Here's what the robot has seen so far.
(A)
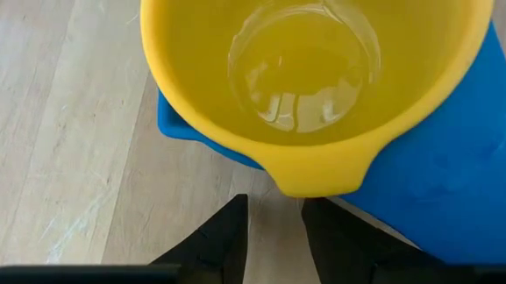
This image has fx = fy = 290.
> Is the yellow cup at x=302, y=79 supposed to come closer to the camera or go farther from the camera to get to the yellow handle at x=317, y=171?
closer
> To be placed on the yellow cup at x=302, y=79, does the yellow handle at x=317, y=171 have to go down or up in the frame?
up
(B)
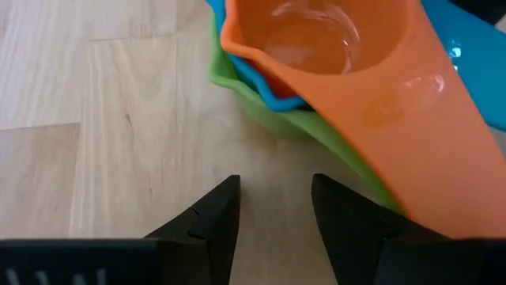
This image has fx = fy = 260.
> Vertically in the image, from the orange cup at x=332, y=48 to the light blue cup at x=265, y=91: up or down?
down
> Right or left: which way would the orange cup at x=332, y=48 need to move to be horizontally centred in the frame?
left
